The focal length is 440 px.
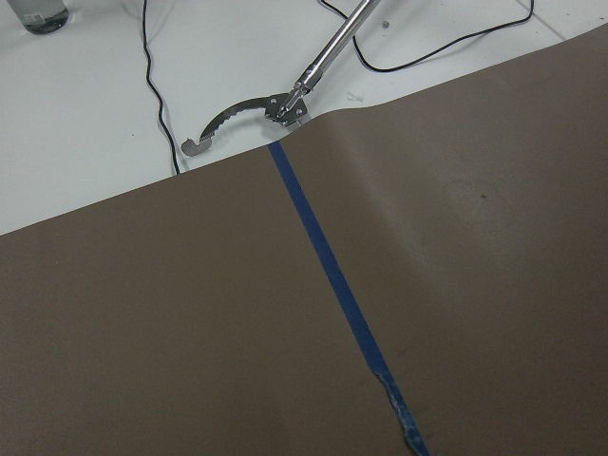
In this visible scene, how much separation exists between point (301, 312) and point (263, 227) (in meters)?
0.072

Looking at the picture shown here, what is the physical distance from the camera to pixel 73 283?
1.027ft

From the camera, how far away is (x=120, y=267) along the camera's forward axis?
316 mm

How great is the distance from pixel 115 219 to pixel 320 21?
0.439 m

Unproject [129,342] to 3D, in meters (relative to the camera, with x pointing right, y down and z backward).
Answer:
(-0.113, 0.072, -0.286)

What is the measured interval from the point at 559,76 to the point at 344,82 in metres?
0.252

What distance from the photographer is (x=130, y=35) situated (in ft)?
2.135

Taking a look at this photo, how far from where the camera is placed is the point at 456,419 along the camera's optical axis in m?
0.241

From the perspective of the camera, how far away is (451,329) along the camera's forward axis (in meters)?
0.267

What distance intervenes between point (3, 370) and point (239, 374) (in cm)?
15.7

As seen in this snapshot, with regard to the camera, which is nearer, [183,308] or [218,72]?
[183,308]

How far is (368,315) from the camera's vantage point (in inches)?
10.92

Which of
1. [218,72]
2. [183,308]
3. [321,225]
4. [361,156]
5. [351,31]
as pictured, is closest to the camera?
[183,308]

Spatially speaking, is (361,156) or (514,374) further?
(361,156)

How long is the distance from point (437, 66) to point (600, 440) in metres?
0.455

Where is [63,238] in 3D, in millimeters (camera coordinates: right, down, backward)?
(-183, 6, -335)

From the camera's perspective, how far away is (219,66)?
0.594 metres

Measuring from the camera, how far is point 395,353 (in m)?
0.263

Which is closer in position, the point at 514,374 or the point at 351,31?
the point at 514,374

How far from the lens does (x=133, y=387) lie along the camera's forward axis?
27.0 cm

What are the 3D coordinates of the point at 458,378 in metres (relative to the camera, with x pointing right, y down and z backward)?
(0.088, 0.085, -0.252)

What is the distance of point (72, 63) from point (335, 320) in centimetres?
57.7

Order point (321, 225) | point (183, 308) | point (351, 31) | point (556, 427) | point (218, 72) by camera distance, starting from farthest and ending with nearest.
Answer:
1. point (218, 72)
2. point (351, 31)
3. point (321, 225)
4. point (183, 308)
5. point (556, 427)
